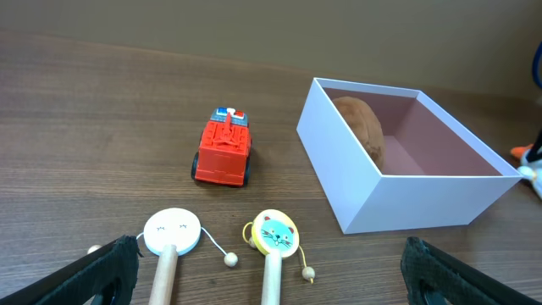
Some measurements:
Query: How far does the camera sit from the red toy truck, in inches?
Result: 11.0in.
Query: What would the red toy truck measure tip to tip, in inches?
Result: 3.2in.
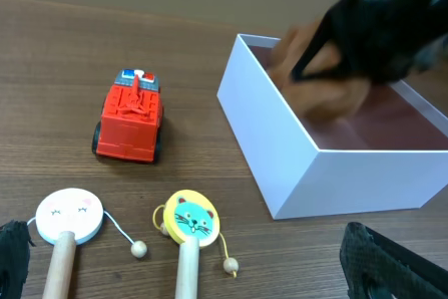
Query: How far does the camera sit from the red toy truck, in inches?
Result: 10.7in.
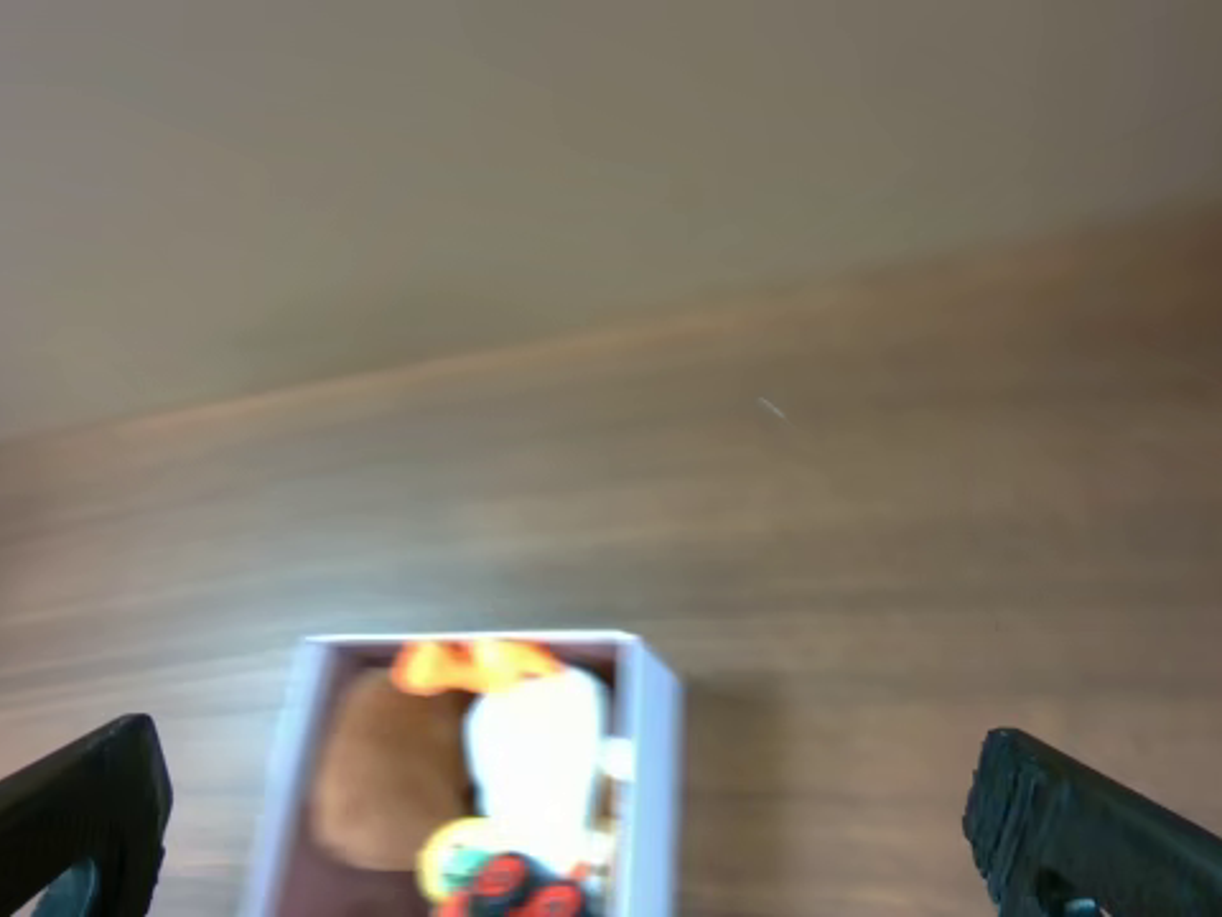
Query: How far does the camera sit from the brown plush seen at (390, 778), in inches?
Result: 16.7in.
